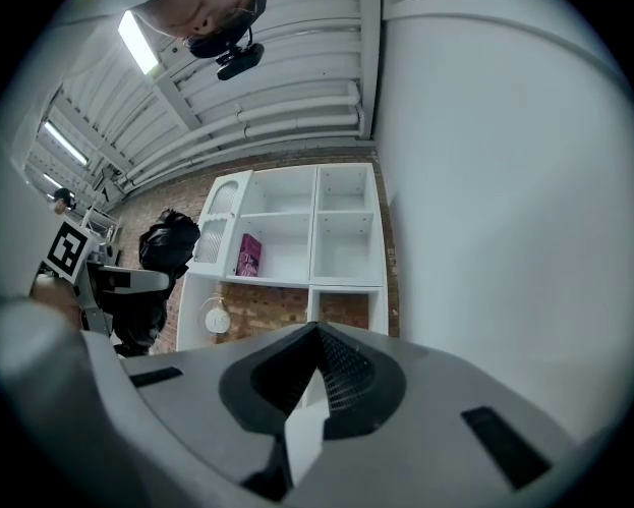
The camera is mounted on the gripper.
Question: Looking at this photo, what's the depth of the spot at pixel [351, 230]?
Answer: 32.1 inches

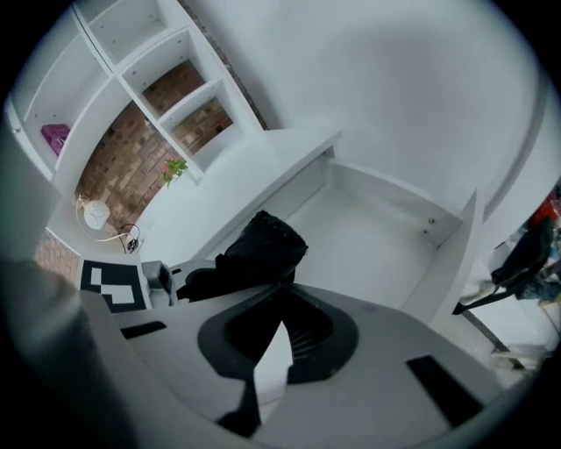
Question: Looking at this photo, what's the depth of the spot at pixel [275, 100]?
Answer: 19.7 inches

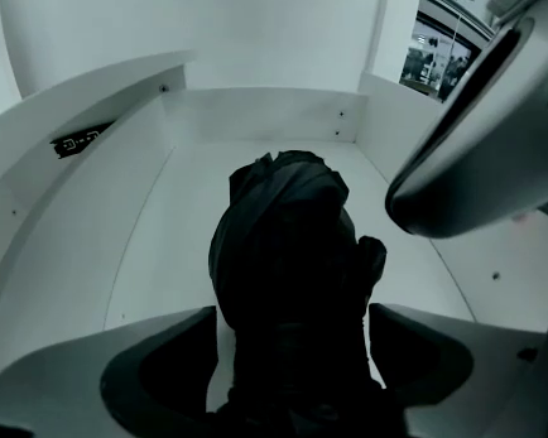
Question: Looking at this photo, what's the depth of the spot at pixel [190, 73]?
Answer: 13.9 inches

